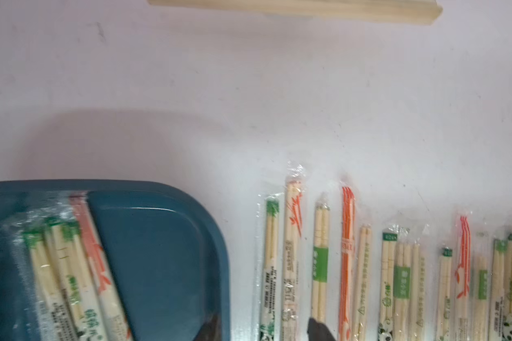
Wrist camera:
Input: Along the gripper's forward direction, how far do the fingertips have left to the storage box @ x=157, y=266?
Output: 3.9 in
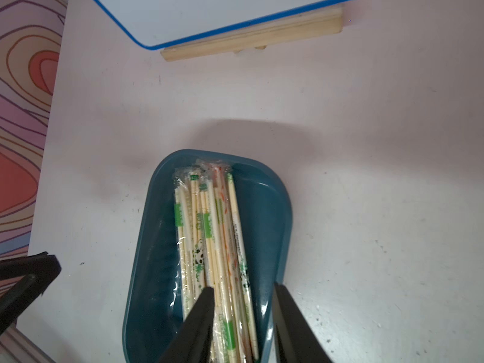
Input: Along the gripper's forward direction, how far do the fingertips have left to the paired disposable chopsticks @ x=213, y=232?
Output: 5.0 in
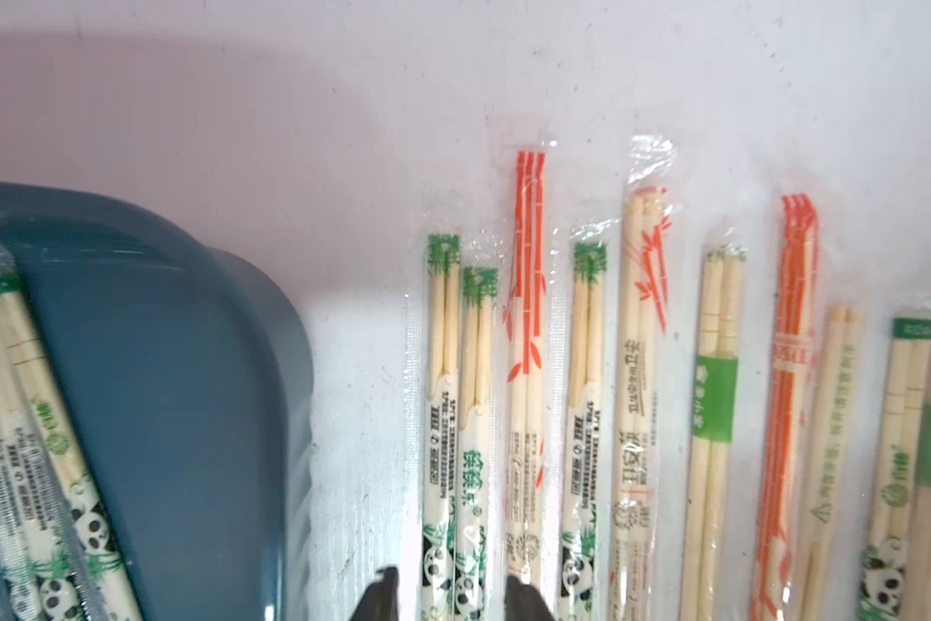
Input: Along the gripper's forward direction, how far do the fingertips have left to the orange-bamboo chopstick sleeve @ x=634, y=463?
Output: 2.8 in
